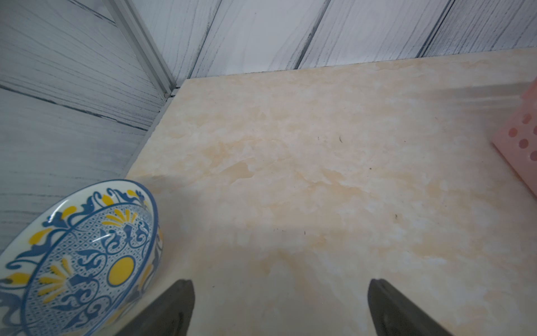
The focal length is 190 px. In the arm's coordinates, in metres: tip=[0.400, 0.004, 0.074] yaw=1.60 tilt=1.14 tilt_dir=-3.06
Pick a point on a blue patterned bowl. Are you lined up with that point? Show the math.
Blue patterned bowl: at (79, 264)
Spot straight below the gripper: (282, 299)
Gap right in the picture ≈ -0.177 m
Gap up in the picture ≈ 0.025 m
Picture right, in the arm's axes = (cos(yaw), sin(yaw)) = (cos(1.60), sin(1.60)) = (-0.029, 1.000)
Picture up, in the arm's axes = (-sin(yaw), cos(yaw)) = (-1.000, -0.029)
Move = gap right * picture right + gap up * picture up = -0.177 * (-0.029, 1.000) + 0.025 * (-1.000, -0.029) = (-0.020, -0.178) m
Target = tip + move = (0.400, 0.004) + (-0.020, -0.178) = (0.380, -0.174) m
Distance to move = sqrt((-0.020)^2 + (-0.178)^2) = 0.179 m
Lined up (within 0.02 m)? 0.179 >= 0.02, so no
